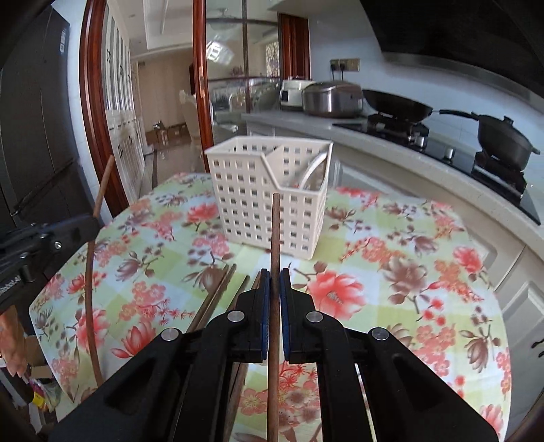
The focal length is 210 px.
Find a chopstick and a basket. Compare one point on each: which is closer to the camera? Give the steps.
Chopstick: pixel (272, 375), depth ~ 9.3 cm
Basket: pixel (250, 169), depth ~ 23.9 cm
Depths: 9.3 < 23.9
Answer: chopstick
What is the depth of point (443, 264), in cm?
25.7
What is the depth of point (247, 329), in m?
0.075
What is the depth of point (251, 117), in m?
1.162
